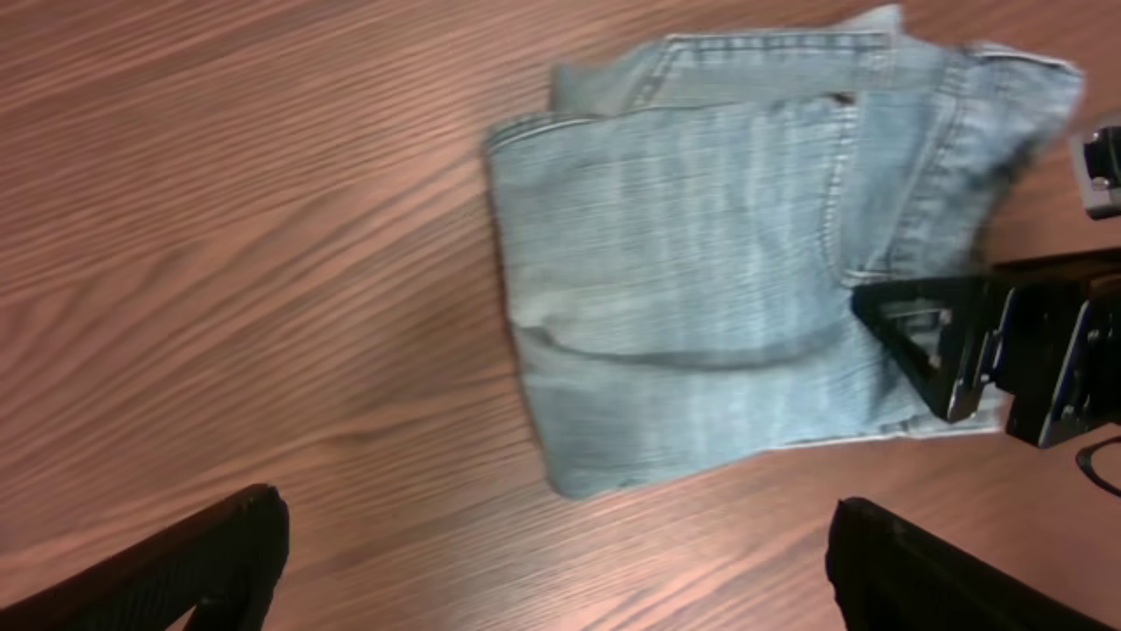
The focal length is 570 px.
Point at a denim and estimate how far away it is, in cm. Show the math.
Location: (754, 169)
Endpoints: (507, 286), (993, 206)
Size in pixels = sqrt((993 - 507)^2 + (286 - 206)^2) = 493 px
Real size ≈ 29.0 cm
Depth = focal length * real size / size in pixels = 570 * 29.0 / 493 = 33.5 cm
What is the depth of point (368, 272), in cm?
31.1
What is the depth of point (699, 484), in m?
0.343
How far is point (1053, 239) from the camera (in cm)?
34.0
